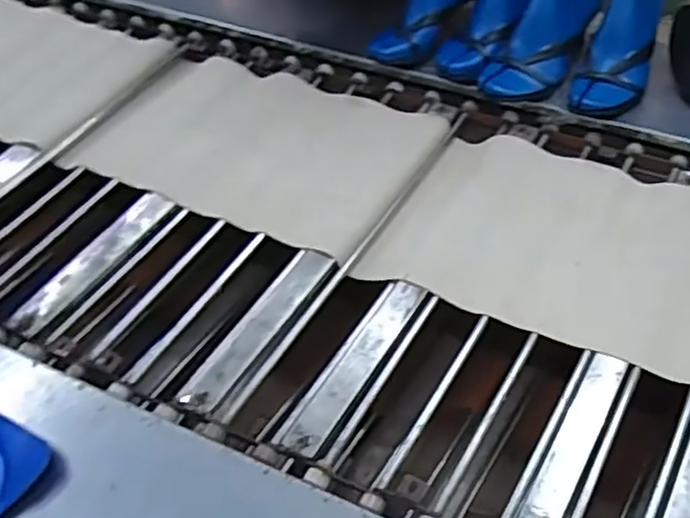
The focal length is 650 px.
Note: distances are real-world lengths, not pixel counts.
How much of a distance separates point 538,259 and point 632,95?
0.311m

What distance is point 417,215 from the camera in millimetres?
901

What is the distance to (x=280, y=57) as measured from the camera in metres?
1.218

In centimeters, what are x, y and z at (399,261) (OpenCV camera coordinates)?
(7.6, 0.5, 85.3)

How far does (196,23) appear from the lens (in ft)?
4.360

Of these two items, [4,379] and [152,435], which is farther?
[4,379]

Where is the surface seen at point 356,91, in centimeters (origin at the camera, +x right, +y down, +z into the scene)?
(3.3, -25.9, 111.7)

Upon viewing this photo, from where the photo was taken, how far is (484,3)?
1025 millimetres

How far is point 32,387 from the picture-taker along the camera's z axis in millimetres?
789

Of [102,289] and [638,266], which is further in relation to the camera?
[102,289]

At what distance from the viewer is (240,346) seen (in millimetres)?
813

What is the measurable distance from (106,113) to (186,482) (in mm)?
741

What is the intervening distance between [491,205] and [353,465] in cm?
42.8

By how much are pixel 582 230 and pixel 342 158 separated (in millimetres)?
373

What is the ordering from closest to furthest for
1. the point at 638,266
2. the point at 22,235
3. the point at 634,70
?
1. the point at 638,266
2. the point at 634,70
3. the point at 22,235

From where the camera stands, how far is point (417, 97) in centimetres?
107.8

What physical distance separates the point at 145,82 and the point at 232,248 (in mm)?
465

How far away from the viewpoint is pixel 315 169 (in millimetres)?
1014

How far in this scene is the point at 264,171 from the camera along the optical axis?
103.5 centimetres

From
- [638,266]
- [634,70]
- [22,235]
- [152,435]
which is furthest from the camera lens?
[22,235]

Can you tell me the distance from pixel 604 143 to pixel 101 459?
0.761m

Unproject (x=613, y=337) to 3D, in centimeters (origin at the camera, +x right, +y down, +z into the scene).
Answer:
(32.1, 9.0, 72.5)

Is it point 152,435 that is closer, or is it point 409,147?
point 152,435
